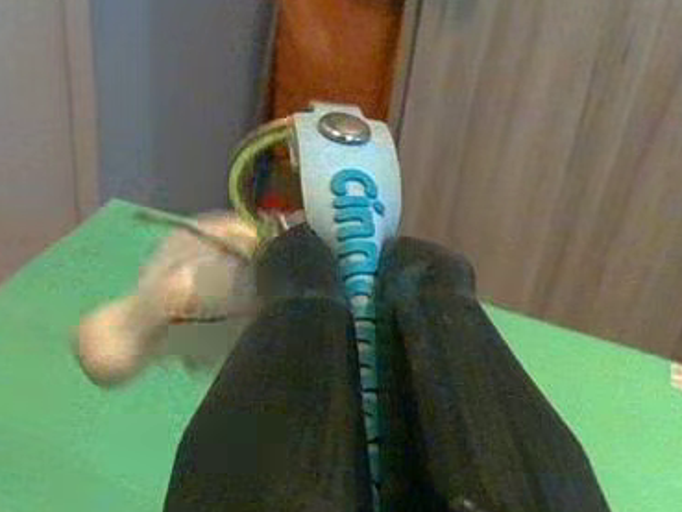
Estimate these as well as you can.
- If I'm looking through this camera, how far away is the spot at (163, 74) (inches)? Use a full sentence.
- The spot at (163, 74) sits 38 in from the camera.
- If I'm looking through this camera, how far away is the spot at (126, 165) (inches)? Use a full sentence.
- The spot at (126, 165) sits 39 in from the camera.
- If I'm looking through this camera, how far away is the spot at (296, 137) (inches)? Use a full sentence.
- The spot at (296, 137) sits 4 in from the camera.
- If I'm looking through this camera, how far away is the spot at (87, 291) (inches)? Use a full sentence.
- The spot at (87, 291) sits 20 in from the camera.
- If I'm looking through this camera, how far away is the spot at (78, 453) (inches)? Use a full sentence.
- The spot at (78, 453) sits 15 in from the camera.
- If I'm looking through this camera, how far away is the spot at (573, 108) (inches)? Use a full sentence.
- The spot at (573, 108) sits 32 in from the camera.
